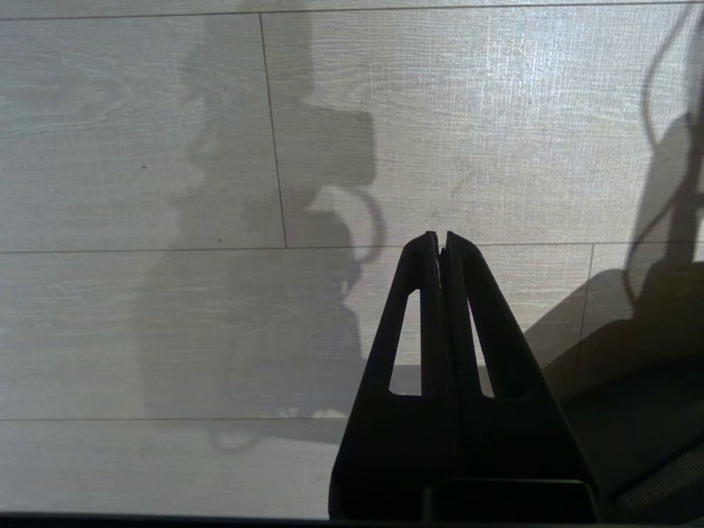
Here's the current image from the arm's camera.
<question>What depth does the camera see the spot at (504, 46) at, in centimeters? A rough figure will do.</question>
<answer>38 centimeters.</answer>
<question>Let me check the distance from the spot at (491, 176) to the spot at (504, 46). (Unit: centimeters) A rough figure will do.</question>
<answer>10 centimeters.</answer>
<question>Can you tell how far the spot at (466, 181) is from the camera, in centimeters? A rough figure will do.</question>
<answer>42 centimeters.</answer>
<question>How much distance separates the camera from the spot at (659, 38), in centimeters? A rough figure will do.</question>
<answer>36 centimeters.</answer>
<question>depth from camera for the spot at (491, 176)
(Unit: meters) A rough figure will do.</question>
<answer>0.42 meters.</answer>
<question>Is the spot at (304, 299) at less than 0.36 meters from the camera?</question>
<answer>No.</answer>
